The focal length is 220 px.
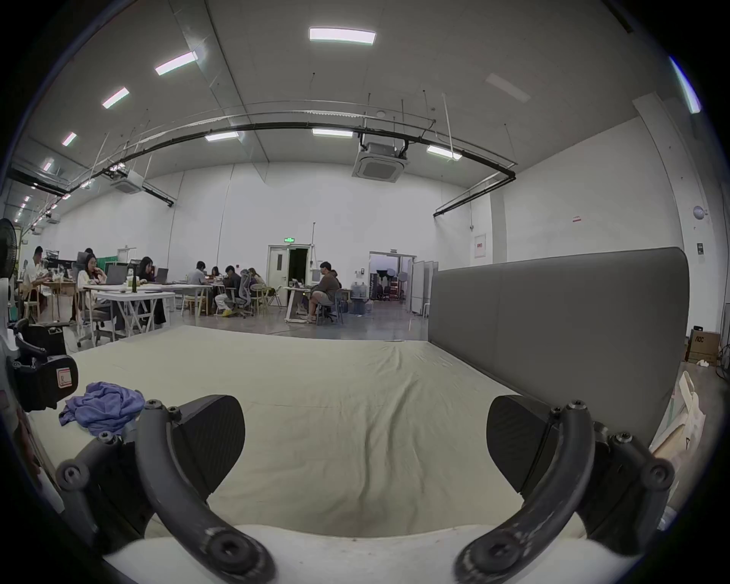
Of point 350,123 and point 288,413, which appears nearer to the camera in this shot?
point 288,413

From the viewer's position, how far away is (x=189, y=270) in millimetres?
6229

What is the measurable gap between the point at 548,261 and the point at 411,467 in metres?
0.737

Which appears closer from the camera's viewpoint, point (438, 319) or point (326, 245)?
point (438, 319)

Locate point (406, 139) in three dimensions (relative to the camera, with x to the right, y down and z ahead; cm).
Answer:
(76.9, -284.3, 333.7)

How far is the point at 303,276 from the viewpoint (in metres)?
7.120

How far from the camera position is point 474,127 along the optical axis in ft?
13.570

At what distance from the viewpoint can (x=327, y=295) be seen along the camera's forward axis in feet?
14.040

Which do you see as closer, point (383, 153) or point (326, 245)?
point (383, 153)

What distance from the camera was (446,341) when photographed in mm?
1249

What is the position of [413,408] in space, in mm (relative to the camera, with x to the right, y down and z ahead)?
(154, 366, 609)

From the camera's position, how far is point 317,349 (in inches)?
47.26

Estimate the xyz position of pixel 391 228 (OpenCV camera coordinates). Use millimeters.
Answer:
(943, -2298, 7563)

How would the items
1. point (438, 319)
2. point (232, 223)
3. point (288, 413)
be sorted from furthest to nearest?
point (232, 223), point (438, 319), point (288, 413)

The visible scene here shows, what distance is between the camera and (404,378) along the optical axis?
85.1 cm

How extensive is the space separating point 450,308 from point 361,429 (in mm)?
920

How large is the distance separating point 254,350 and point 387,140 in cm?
637.2

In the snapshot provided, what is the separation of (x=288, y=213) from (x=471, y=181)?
7171 millimetres

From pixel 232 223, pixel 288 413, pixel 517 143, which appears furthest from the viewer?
pixel 232 223

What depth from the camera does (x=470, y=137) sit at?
4.586 meters

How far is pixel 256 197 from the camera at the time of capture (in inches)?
260.56

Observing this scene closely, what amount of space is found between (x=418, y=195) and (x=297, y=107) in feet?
17.640

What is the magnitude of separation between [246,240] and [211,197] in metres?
2.423
